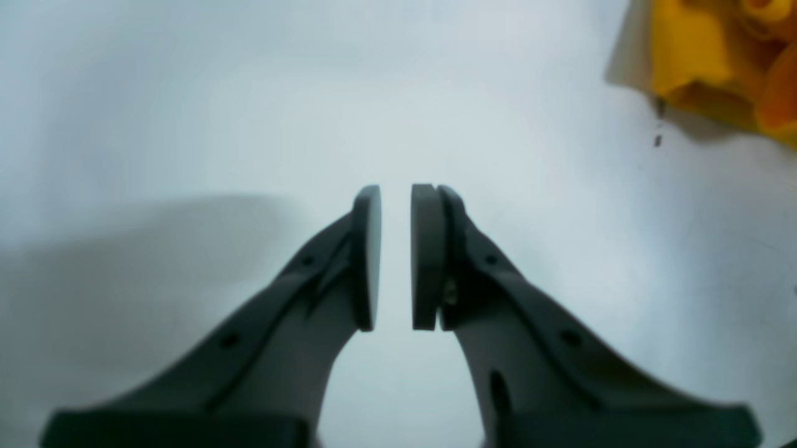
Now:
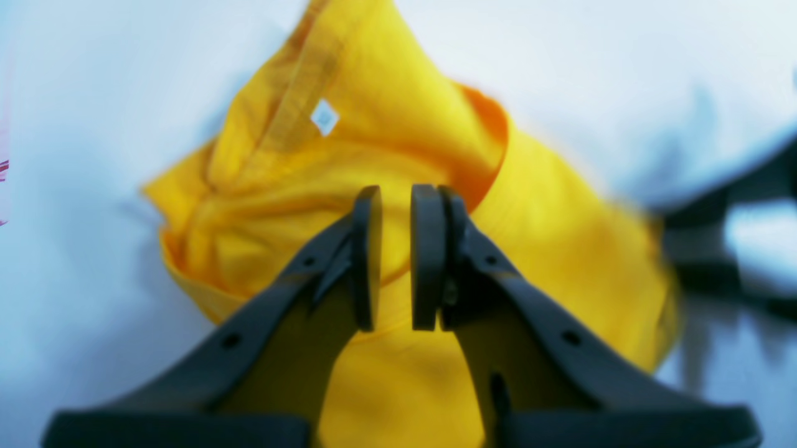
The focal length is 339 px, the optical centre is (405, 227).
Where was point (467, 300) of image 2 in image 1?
on the gripper
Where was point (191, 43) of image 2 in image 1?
out of view
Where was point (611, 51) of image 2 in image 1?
out of view
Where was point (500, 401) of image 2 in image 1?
on the gripper
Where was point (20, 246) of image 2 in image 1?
out of view
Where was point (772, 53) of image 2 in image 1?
out of view
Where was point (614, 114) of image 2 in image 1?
out of view
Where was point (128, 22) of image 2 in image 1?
out of view
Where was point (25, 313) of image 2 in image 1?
out of view
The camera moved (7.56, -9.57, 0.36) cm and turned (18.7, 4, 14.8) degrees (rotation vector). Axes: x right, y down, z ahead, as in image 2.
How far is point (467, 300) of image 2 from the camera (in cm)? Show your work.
Same point in image 1: it moves with the camera, so can't triangulate
Depth by eye ≈ 8.8 cm
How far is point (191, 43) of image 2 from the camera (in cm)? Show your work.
Same point in image 1: out of view, so can't triangulate
Depth by eye ≈ 22.9 cm
